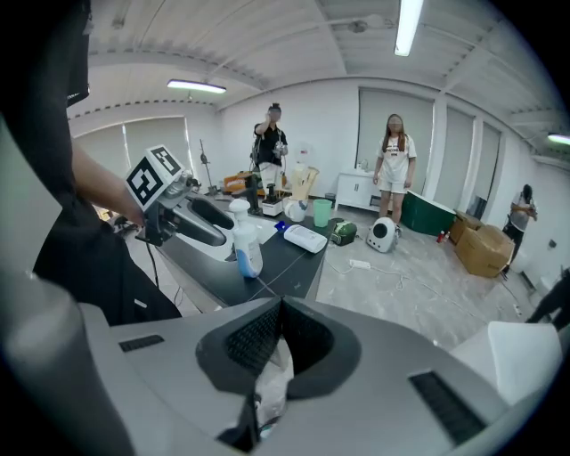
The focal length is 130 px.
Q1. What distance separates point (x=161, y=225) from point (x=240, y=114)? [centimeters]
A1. 433

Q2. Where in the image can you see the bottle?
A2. (x=246, y=240)

